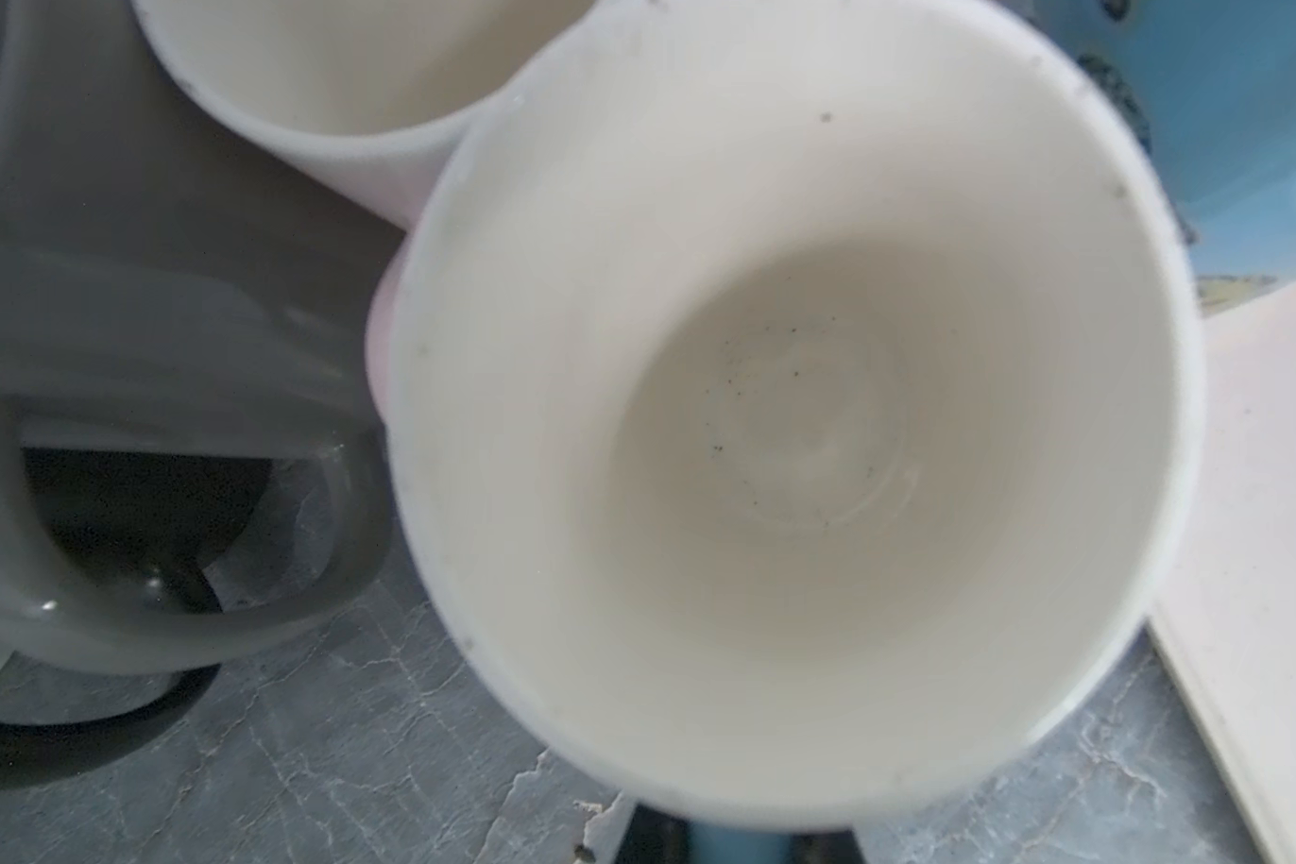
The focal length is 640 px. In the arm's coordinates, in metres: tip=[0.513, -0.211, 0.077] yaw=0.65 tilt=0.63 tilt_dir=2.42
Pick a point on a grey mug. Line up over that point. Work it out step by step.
Grey mug: pixel (35, 242)
Going straight down, the gripper lands at: (734, 774)
Gap right in the picture ≈ -0.079 m
Gap up in the picture ≈ 0.066 m
Picture right, in the arm's axes = (cos(yaw), sin(yaw)) = (cos(0.65), sin(0.65)) = (0.796, 0.605)
Picture up, in the arm's axes = (-sin(yaw), cos(yaw)) = (-0.605, 0.796)
Move = gap right × picture right + gap up × picture up = -0.079 × (0.796, 0.605) + 0.066 × (-0.605, 0.796) = (-0.103, 0.005) m
New position = tip + move = (0.513, -0.211) + (-0.103, 0.005) = (0.410, -0.206) m
Length of the move = √((-0.103)² + 0.005²) = 0.103 m
Lined up before the move (within 0.02 m)? 0.103 ≥ 0.02, so no
